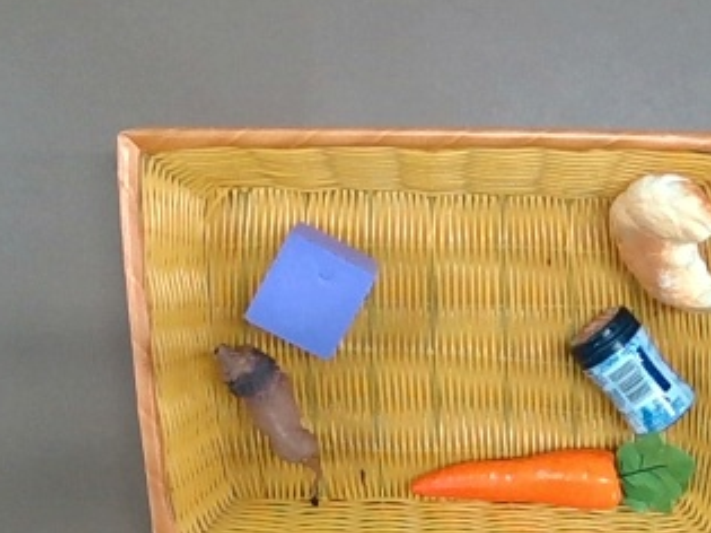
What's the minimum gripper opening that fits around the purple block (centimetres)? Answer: Probably around 5.9 cm.
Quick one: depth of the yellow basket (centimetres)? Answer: It's roughly 58.6 cm from the lens.
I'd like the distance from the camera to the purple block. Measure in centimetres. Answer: I'd say 53.5 cm.
